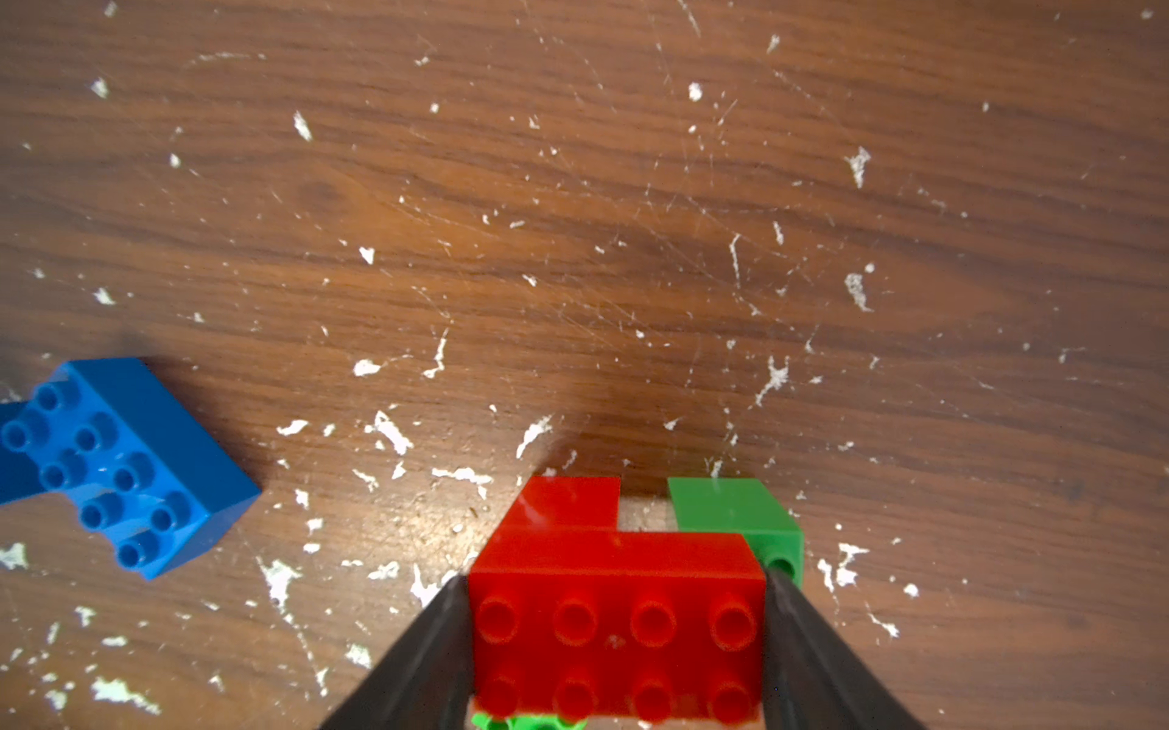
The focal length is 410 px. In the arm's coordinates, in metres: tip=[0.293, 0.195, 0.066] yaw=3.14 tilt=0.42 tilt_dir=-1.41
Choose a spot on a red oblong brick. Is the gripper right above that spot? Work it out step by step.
Red oblong brick: pixel (617, 622)
Going straight down, the gripper lands at: (605, 601)
Offset right in the image ~ 0.003 m
Offset up in the image ~ 0.001 m
Image right, in the arm's axes = (cos(yaw), sin(yaw)) = (cos(3.14), sin(3.14)) = (-1.000, 0.002)
Image up, in the arm's axes = (-sin(yaw), cos(yaw)) = (-0.002, -1.000)
Move = offset right * image right + offset up * image up = 0.003 * (-1.000, 0.002) + 0.001 * (-0.002, -1.000) = (-0.003, -0.001) m
Goal = tip + move = (0.293, 0.195) + (-0.003, -0.001) = (0.290, 0.194) m
Distance to move = sqrt((-0.003)**2 + (-0.001)**2) = 0.003 m
Lined up (within 0.02 m)? 0.003 < 0.02, so yes
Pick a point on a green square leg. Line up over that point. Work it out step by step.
Green square leg: pixel (734, 511)
Going straight down, the gripper lands at: (605, 601)
Offset right in the image ~ 0.035 m
Offset up in the image ~ 0.011 m
Image right, in the arm's axes = (cos(yaw), sin(yaw)) = (cos(3.14), sin(3.14)) = (-1.000, 0.002)
Image up, in the arm's axes = (-sin(yaw), cos(yaw)) = (-0.002, -1.000)
Move = offset right * image right + offset up * image up = 0.035 * (-1.000, 0.002) + 0.011 * (-0.002, -1.000) = (-0.035, -0.011) m
Goal = tip + move = (0.293, 0.195) + (-0.035, -0.011) = (0.258, 0.184) m
Distance to move = sqrt((-0.035)**2 + (-0.011)**2) = 0.037 m
Lined up before the move (within 0.02 m)? 0.037 >= 0.02, so no
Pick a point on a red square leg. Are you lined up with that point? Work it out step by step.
Red square leg: pixel (564, 502)
Going straight down, the gripper lands at: (605, 601)
Offset right in the image ~ -0.014 m
Offset up in the image ~ 0.012 m
Image right, in the arm's axes = (cos(yaw), sin(yaw)) = (cos(3.14), sin(3.14)) = (-1.000, 0.002)
Image up, in the arm's axes = (-sin(yaw), cos(yaw)) = (-0.002, -1.000)
Move = offset right * image right + offset up * image up = -0.014 * (-1.000, 0.002) + 0.012 * (-0.002, -1.000) = (0.014, -0.012) m
Goal = tip + move = (0.293, 0.195) + (0.014, -0.012) = (0.307, 0.183) m
Distance to move = sqrt(0.014**2 + (-0.012)**2) = 0.018 m
Lined up (within 0.02 m)? 0.018 < 0.02, so yes
